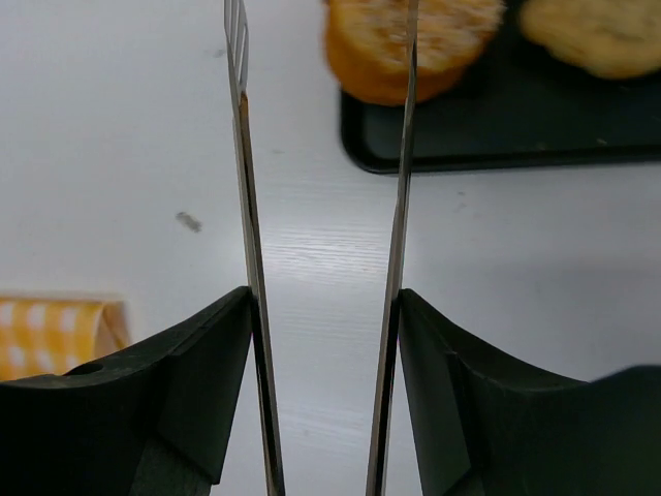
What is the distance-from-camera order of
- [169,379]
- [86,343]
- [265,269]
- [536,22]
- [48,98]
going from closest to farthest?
[169,379] < [536,22] < [265,269] < [86,343] < [48,98]

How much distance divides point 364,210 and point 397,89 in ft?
0.331

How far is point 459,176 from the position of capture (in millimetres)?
324

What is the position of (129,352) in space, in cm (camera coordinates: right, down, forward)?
(-4.5, 2.3, 8.7)

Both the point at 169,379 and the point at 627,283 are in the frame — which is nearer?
the point at 169,379

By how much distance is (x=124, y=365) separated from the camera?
7.7 centimetres

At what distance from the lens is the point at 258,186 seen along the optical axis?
377 millimetres

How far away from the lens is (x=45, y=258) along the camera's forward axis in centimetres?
45.8

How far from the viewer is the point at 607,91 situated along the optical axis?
0.956ft

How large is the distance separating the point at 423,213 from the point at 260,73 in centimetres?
20.1

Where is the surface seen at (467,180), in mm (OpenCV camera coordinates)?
(101, -51, 322)

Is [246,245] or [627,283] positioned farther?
[246,245]

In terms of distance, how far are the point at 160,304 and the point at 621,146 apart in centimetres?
42.3

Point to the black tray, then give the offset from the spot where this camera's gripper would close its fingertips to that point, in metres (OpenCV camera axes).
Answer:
(496, 145), offset (0.127, -0.097, 0.164)

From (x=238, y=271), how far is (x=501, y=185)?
0.796ft

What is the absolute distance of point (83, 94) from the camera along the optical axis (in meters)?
0.443

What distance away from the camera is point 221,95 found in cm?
39.0

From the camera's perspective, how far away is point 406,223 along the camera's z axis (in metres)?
0.335
